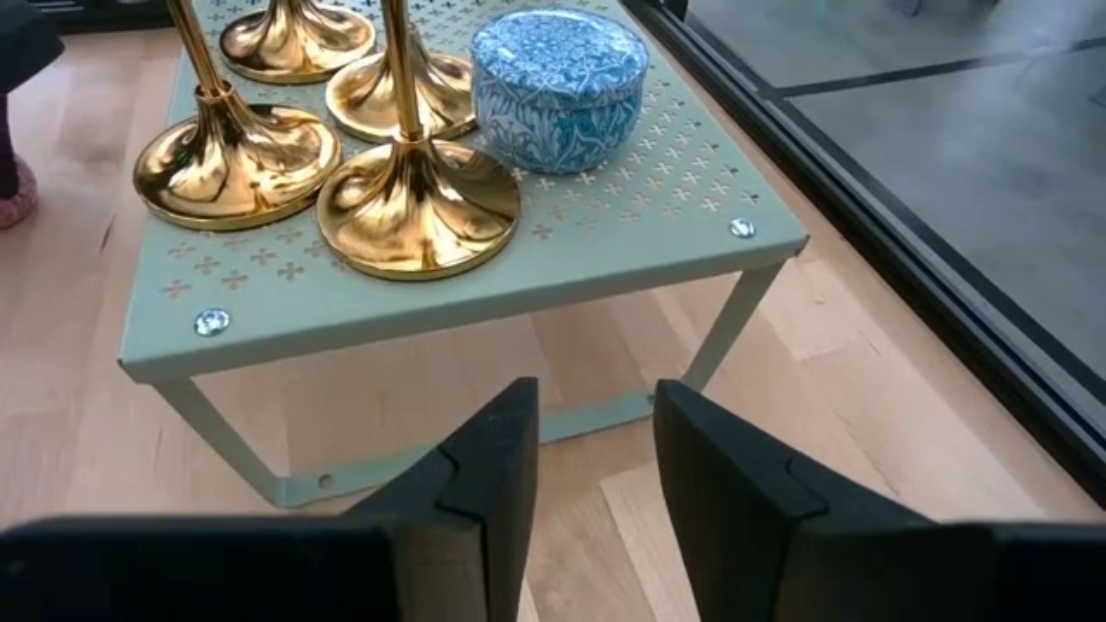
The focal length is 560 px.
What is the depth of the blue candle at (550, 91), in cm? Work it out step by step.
Physical span ≈ 5.9 cm
Endpoints: (472, 91), (641, 91)
Span in pixels = 641 − 472 = 169 px
Distance from the camera = focal length × physical span / span in pixels = 560 × 5.9 / 169 = 19.6 cm
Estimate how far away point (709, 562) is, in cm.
7.9
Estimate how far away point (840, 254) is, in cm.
38.8
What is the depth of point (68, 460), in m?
0.262
